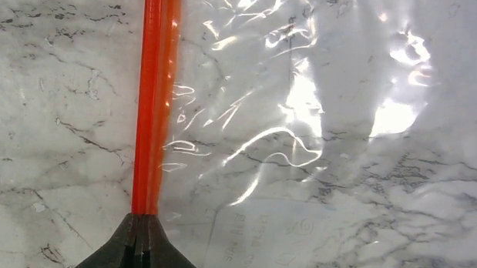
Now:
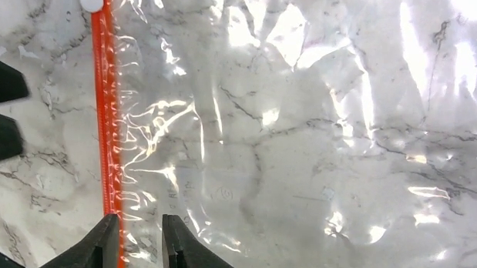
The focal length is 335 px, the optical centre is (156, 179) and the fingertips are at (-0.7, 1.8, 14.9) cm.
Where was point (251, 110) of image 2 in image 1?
[105, 143]
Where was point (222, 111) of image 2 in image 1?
[70, 149]
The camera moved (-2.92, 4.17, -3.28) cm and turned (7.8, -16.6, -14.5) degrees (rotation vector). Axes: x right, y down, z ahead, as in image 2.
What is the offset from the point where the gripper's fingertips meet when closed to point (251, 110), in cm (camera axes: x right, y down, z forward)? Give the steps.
In image 1: (105, 143)
Lens distortion: small
With the camera's turn undone = (105, 143) rotated by (-7.8, 16.6, 14.5) degrees = (207, 189)
Parallax in y = 189 - 110 = 79 px
Pixels from centre = 189 - 179 = 10 px
Depth = (focal length * move down - pixels from centre * move ahead) / parallax = (335 * 4.17 - 10 * (-3.28)) / 79 = (1396.95 - (-32.8)) / 79 = 1429.75 / 79 = 18.1 cm
Right of the camera = (x - centre x) * depth / focal length = (251 - 156) * 18.1 / 335 = 5.1 cm
Down from the camera = (y - centre y) * depth / focal length = (110 - 179) * 18.1 / 335 = -3.7 cm
From the fingertips = (right, down, depth) - fingertips = (5.1, -3.7, 18.1) - (-0.7, 1.8, 14.9) = (5.8, -5.5, 3.2) cm
Would closing now pinch that exact spot? no
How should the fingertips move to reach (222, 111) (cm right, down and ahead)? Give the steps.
In image 1: (70, 149)
Lens distortion: small
With the camera's turn undone = (70, 149) rotated by (-7.8, 16.6, 14.5) degrees = (172, 187)
Parallax in y = 187 - 111 = 76 px
Pixels from centre = 187 - 179 = 8 px
Depth = (focal length * move down - pixels from centre * move ahead) / parallax = (335 * 4.17 - 8 * (-3.28)) / 76 = (1396.95 - (-26.24)) / 76 = 1423.19 / 76 = 18.7 cm
Right of the camera = (x - centre x) * depth / focal length = (222 - 156) * 18.7 / 335 = 3.7 cm
Down from the camera = (y - centre y) * depth / focal length = (111 - 179) * 18.7 / 335 = -3.8 cm
From the fingertips = (right, down, depth) - fingertips = (3.7, -3.8, 18.7) - (-0.7, 1.8, 14.9) = (4.4, -5.6, 3.8) cm
Would closing now pinch that exact spot? no
